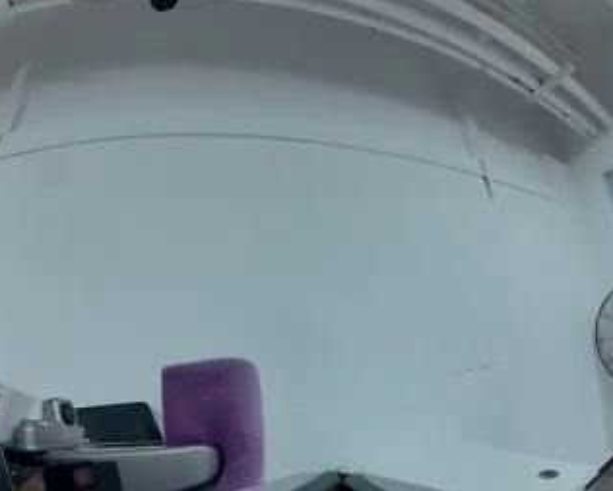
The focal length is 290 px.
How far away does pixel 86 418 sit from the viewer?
0.66 m

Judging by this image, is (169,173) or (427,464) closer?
(427,464)

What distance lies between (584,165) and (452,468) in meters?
2.58

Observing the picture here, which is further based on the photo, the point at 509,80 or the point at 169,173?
the point at 509,80

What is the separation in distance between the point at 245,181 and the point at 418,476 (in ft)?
3.98

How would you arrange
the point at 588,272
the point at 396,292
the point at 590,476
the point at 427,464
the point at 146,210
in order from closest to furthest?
the point at 590,476 < the point at 427,464 < the point at 146,210 < the point at 396,292 < the point at 588,272

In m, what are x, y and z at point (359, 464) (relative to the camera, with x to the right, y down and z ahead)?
(0.175, 0.772, 0.834)

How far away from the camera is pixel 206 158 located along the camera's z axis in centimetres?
114.8

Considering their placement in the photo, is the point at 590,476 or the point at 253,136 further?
the point at 253,136

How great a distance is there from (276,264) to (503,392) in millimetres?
1207

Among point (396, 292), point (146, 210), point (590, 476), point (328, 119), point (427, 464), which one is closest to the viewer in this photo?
point (590, 476)

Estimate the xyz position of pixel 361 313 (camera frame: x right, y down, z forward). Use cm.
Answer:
(20.6, 25.0, 106.8)

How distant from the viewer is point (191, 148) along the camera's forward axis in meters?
1.15

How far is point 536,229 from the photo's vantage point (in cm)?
156.3

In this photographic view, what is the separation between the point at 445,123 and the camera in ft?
5.40

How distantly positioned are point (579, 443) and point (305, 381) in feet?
6.05

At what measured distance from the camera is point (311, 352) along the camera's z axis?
0.97 metres

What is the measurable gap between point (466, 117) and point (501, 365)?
1543 millimetres

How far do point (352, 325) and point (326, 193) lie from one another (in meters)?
0.54

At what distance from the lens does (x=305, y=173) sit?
1231 mm

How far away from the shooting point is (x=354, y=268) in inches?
44.39

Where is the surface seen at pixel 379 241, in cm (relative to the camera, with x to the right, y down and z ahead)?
(29.7, -2.3, 120.3)

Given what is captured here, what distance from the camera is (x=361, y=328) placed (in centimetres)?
104.4
